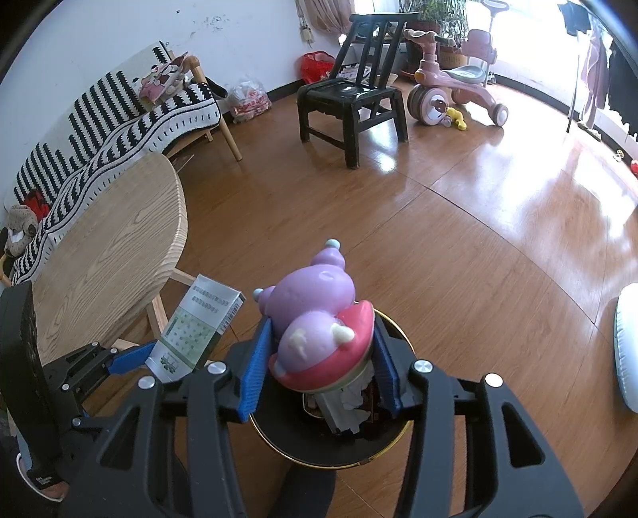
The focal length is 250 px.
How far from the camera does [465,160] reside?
2.844 ft

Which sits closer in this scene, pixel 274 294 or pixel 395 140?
pixel 274 294

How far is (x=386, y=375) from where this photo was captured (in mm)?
76

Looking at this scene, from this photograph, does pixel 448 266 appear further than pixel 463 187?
No

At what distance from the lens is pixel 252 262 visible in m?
0.773

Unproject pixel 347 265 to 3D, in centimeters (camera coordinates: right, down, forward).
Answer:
(7.8, 1.4, 69.5)

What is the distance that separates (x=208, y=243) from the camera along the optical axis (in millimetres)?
871

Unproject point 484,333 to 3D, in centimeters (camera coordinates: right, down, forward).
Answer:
(41.7, 18.4, 50.1)

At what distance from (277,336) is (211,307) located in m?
0.103

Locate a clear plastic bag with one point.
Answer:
(249,98)

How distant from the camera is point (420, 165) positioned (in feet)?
2.910

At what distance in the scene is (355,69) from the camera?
65.05 inches

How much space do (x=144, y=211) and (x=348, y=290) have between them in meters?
0.328

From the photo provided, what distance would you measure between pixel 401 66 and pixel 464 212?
1.802 metres

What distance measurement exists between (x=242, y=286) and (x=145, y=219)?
47.8cm

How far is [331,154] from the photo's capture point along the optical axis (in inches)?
40.95

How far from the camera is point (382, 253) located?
0.695 metres

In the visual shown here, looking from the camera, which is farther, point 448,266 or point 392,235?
point 392,235
